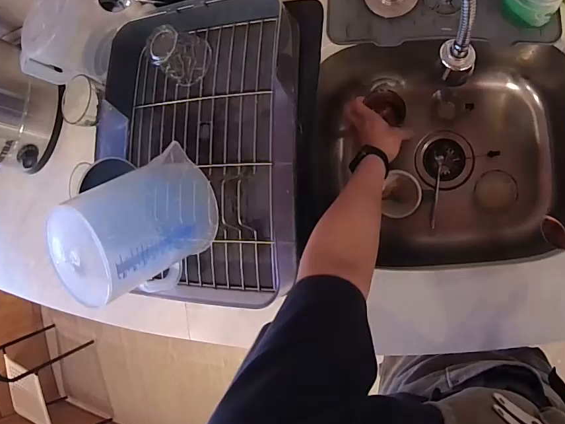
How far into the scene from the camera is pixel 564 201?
2.032ft

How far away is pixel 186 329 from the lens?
2.250ft

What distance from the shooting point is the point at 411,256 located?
0.860 m

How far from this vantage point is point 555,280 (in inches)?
19.53

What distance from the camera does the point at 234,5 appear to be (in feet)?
2.002

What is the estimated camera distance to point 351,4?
0.571 metres

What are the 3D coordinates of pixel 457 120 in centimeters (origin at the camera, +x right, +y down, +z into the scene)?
(34.3, -18.0, 73.5)

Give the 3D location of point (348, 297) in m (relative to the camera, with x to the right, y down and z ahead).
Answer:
(0.060, 0.082, 0.382)

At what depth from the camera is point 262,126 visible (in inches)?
23.14

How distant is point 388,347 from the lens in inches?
22.06

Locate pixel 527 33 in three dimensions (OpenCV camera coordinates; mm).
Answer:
(352, -264, 477)

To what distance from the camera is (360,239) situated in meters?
0.474
